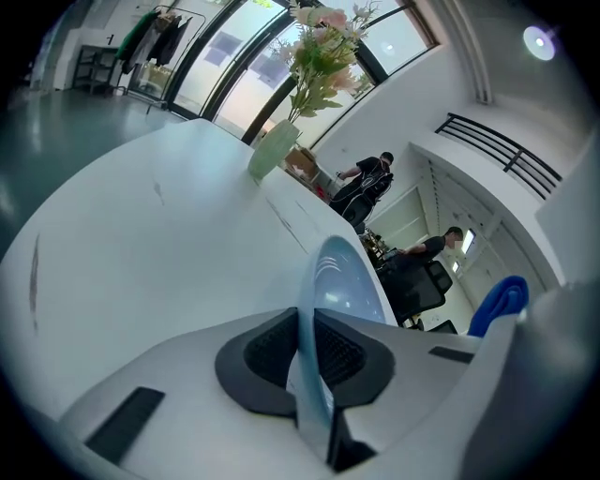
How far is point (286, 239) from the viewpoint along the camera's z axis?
23.1cm

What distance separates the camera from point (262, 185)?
283 mm

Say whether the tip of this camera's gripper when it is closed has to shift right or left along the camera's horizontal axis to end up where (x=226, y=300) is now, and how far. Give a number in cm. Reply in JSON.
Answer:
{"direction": "left", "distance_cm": 7.4}

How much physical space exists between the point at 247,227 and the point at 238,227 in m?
0.015

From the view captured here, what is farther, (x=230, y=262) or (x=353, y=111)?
(x=353, y=111)

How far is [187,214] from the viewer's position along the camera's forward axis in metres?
0.128

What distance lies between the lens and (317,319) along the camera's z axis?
0.291 ft

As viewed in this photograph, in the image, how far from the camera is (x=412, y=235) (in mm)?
4374

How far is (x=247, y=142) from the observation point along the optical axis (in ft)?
6.612

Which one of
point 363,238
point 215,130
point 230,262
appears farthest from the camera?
point 363,238

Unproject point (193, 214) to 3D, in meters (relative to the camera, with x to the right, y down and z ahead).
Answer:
(-0.119, -0.028, 0.134)

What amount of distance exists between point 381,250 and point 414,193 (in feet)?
5.972

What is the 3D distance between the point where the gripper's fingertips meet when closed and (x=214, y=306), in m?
0.081

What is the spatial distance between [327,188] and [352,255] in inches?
88.68

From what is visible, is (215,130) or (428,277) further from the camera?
(428,277)

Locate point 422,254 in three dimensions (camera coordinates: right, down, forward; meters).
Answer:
(1.277, 0.163, 1.210)

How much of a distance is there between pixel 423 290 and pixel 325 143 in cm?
237.0

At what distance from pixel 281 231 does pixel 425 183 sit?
13.782 feet

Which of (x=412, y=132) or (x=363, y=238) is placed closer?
(x=412, y=132)

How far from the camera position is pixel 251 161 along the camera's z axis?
263mm

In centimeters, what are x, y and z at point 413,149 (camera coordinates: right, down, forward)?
(225.0, -177.8, 207.7)

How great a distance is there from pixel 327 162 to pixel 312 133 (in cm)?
58.0

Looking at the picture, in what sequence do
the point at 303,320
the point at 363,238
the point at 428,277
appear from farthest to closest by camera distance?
the point at 363,238 > the point at 428,277 > the point at 303,320

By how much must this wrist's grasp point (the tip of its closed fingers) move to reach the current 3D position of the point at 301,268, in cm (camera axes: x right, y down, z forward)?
(-0.6, -0.8, 10.4)

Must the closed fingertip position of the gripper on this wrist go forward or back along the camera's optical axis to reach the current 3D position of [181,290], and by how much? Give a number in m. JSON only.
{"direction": "back", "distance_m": 0.020}

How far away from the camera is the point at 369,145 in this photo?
205.2cm

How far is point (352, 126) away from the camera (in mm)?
1821
